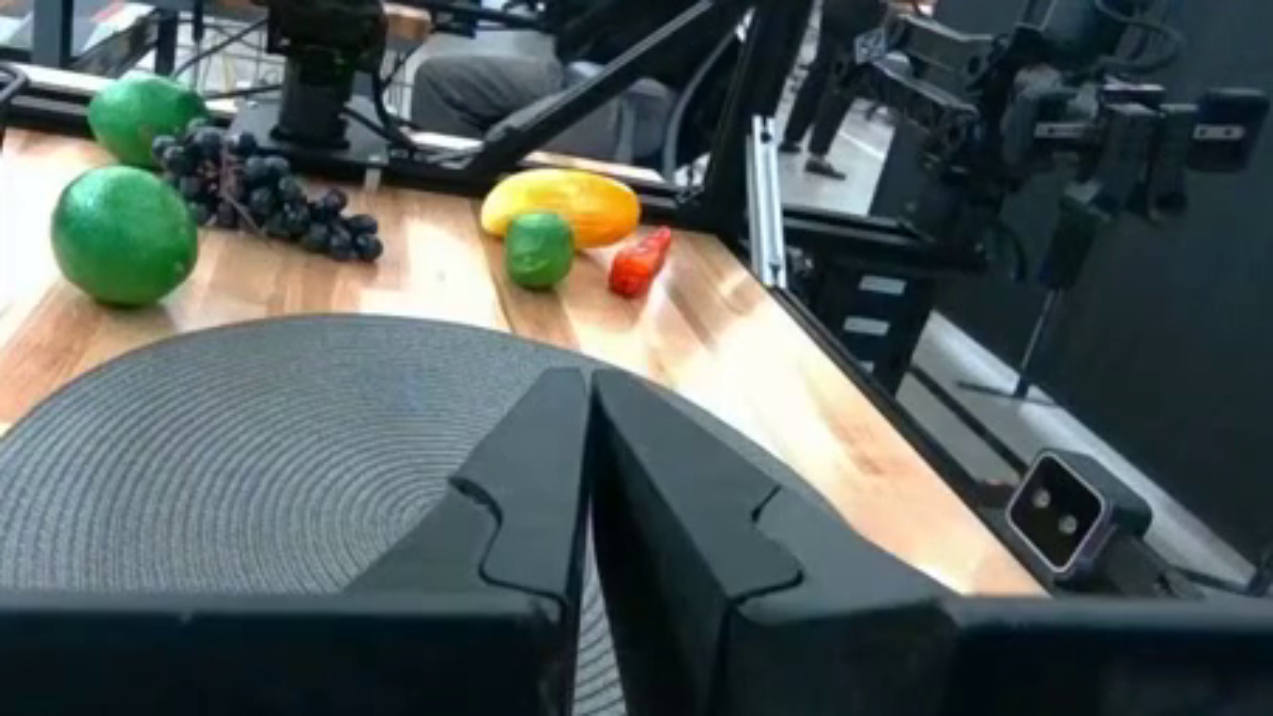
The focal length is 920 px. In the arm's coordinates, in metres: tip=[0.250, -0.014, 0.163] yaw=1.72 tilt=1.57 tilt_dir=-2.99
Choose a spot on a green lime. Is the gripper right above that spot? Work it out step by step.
Green lime: pixel (122, 224)
Where the gripper would land: below the picture
Gap right in the picture ≈ -0.189 m
Gap up in the picture ≈ 0.342 m
Picture right, in the arm's axes = (cos(yaw), sin(yaw)) = (cos(1.72), sin(1.72)) = (-0.149, 0.989)
Picture up, in the arm's axes = (-sin(yaw), cos(yaw)) = (-0.989, -0.149)
Move = gap right * picture right + gap up * picture up = -0.189 * (-0.149, 0.989) + 0.342 * (-0.989, -0.149) = (-0.310, -0.238) m
Goal = tip + move = (0.250, -0.014) + (-0.310, -0.238) = (-0.060, -0.252) m
Length of the move = sqrt((-0.310)^2 + (-0.238)^2) = 0.391 m
Lined up (within 0.02 m)? 0.391 >= 0.02, so no
